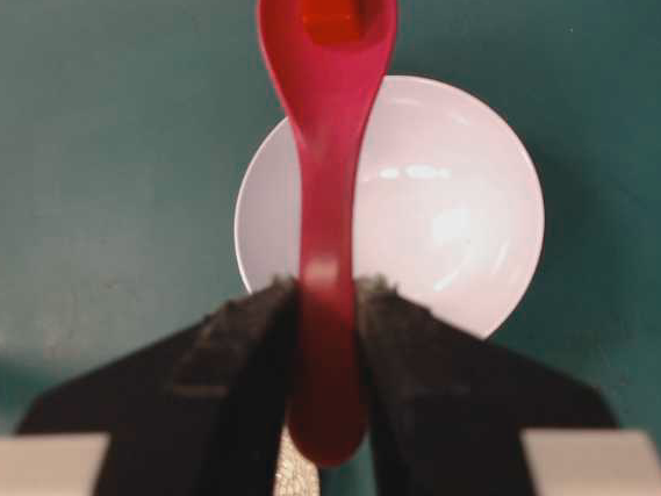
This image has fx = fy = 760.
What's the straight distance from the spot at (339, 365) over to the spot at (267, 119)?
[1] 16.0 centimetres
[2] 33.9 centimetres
2
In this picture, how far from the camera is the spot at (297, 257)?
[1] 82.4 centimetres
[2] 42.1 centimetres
2
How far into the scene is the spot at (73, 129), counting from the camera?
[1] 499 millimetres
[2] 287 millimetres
1
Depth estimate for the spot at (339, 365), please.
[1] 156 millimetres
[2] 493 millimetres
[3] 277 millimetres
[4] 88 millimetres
1
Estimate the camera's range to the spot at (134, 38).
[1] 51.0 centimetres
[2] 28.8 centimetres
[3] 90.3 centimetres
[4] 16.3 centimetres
1
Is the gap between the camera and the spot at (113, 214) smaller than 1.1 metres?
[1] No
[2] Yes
2
